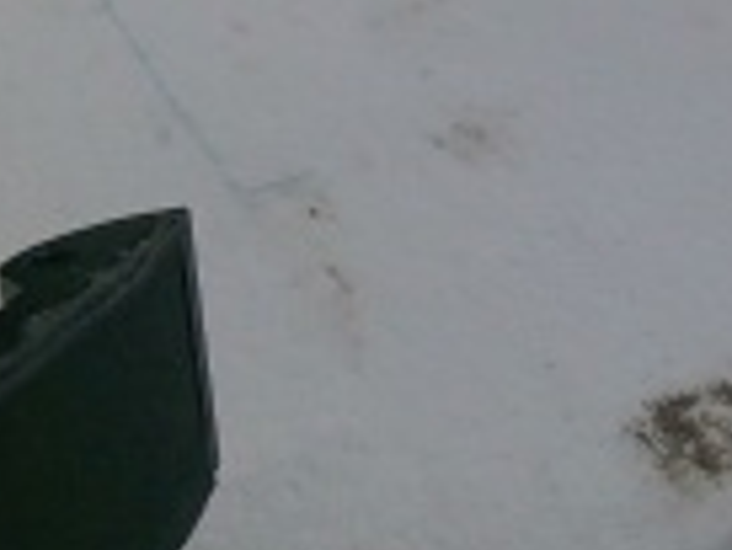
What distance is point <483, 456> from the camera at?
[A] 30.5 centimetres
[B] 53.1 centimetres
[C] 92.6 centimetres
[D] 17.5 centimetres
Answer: [D]
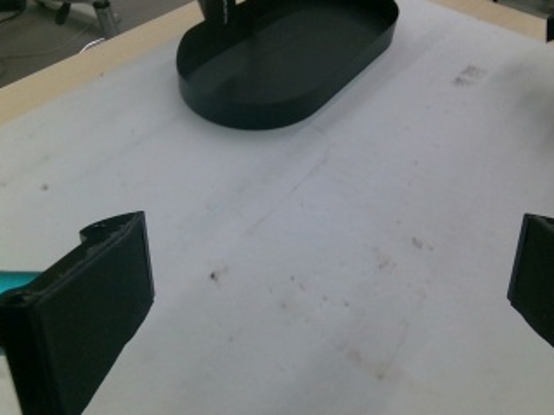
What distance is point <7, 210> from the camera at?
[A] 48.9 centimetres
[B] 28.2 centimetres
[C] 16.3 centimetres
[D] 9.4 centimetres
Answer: [B]
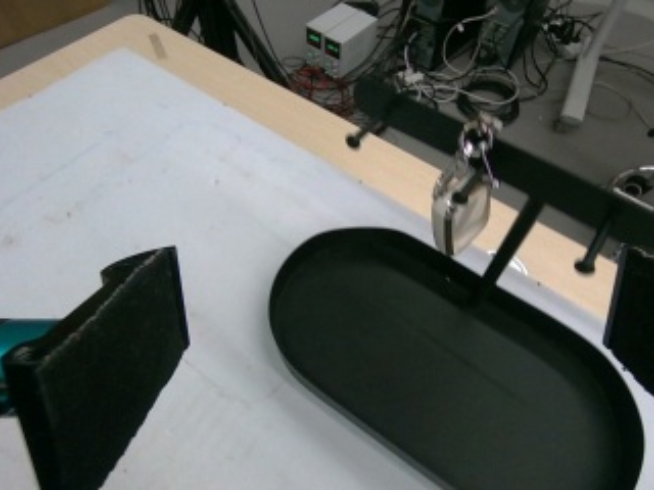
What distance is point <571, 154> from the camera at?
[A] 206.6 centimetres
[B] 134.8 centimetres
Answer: [B]
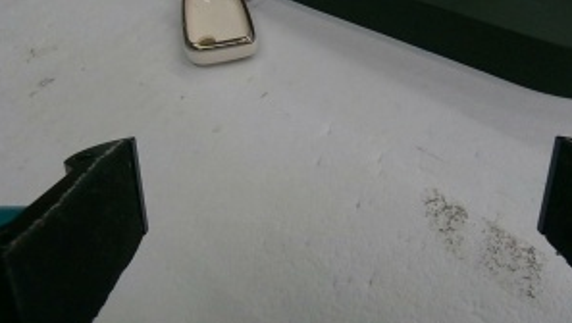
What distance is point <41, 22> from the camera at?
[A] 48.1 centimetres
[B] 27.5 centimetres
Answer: [B]
